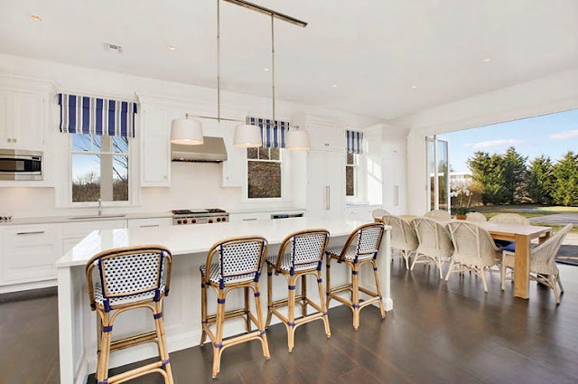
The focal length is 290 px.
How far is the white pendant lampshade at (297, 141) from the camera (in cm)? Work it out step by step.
Edges: (285, 140), (309, 140)
True span ≈ 26.2 cm
Span in the image = 309 - 285 = 24 px
Depth = focal length × true span / span in the image = 290 × 26.2 / 24 = 316.6 cm
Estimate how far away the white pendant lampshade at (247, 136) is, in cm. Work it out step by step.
Edges: (233, 136), (261, 136)
True span ≈ 26.8 cm
Span in the image = 261 - 233 = 28 px
Depth = focal length × true span / span in the image = 290 × 26.8 / 28 = 277.6 cm
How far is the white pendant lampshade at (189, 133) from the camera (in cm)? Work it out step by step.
Edges: (170, 131), (202, 131)
True span ≈ 28.0 cm
Span in the image = 202 - 170 = 32 px
Depth = focal length × true span / span in the image = 290 × 28.0 / 32 = 253.8 cm
